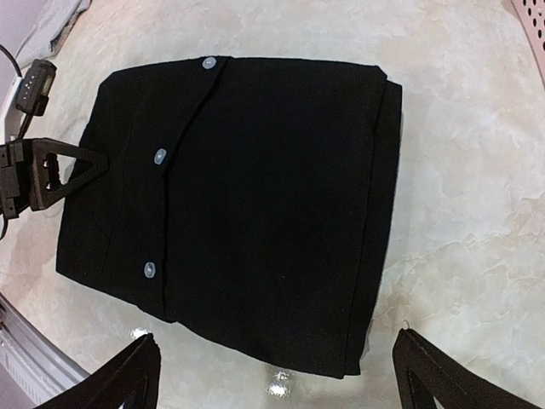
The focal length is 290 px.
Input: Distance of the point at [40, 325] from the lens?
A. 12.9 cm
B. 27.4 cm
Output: B
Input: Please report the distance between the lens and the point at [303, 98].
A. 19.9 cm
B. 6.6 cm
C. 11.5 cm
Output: A
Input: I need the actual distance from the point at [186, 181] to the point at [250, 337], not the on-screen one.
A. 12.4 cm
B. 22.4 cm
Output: A
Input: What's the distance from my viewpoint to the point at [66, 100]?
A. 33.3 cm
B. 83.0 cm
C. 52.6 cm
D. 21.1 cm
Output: A
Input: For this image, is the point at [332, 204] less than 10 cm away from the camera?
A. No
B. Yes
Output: A
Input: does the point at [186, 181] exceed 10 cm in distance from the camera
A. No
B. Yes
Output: B
